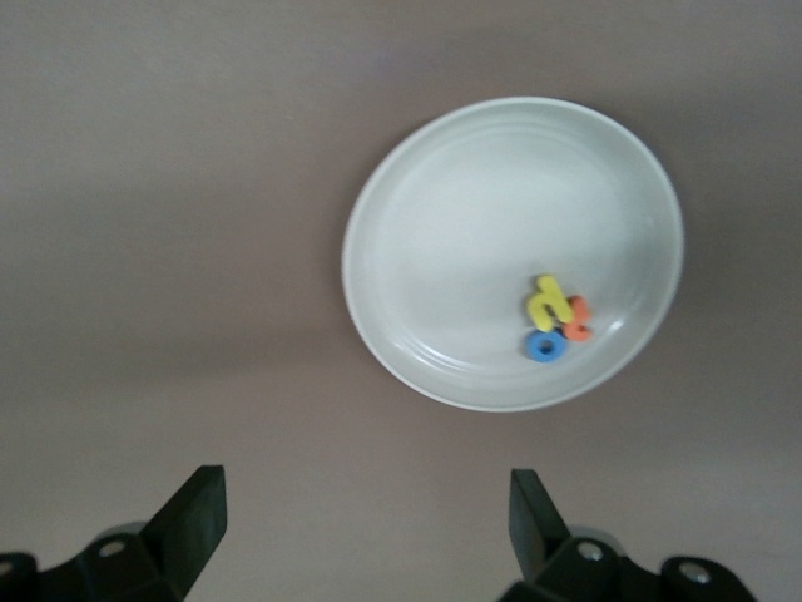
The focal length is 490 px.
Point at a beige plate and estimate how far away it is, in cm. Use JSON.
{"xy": [514, 251], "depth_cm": 30.4}
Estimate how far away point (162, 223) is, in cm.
31.1
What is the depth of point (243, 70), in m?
0.270
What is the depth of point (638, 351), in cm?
30.4
